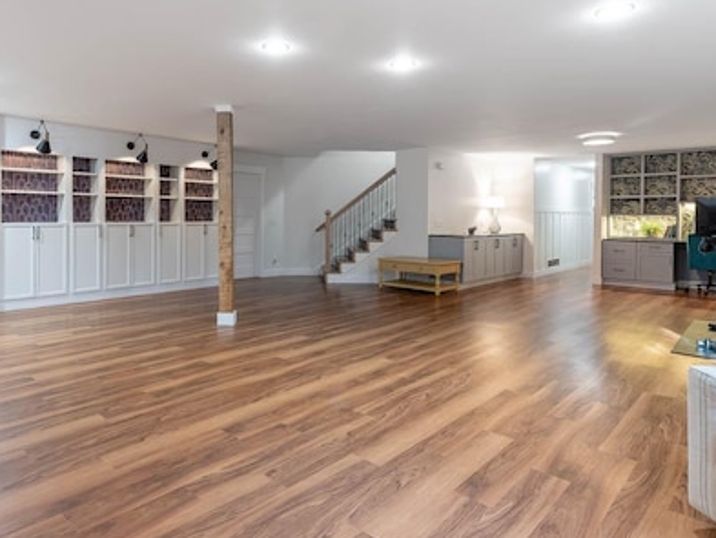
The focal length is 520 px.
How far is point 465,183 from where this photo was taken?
1009 centimetres

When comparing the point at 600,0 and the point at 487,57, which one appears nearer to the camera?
the point at 600,0

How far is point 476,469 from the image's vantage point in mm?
2597

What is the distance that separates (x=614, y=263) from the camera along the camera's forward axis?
9.63m

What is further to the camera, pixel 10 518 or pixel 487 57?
pixel 487 57

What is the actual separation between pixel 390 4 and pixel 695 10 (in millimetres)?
1747

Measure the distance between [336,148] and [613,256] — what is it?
5127 mm

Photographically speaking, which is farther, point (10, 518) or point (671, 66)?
point (671, 66)

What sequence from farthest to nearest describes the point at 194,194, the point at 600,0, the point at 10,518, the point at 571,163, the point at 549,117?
the point at 571,163 > the point at 194,194 > the point at 549,117 > the point at 600,0 > the point at 10,518

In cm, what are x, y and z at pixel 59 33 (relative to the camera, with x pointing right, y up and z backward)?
(-201, 158, -318)

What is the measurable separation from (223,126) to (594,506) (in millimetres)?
4740

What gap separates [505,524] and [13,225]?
21.3 feet

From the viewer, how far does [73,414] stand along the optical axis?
2.98 m

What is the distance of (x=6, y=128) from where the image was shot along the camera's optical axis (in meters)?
5.97

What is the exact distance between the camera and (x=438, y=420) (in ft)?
10.4

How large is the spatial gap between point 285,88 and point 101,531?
154 inches

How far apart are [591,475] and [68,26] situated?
151 inches

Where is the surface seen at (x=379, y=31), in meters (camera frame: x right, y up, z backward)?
(0.13, 1.56, -3.35)

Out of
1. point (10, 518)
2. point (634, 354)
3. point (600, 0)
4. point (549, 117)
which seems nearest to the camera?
point (10, 518)

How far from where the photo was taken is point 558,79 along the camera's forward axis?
4.63 m

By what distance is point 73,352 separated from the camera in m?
4.30

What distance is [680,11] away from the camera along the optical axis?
3.15m

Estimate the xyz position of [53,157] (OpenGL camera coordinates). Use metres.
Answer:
(-4.14, 1.51, -6.54)
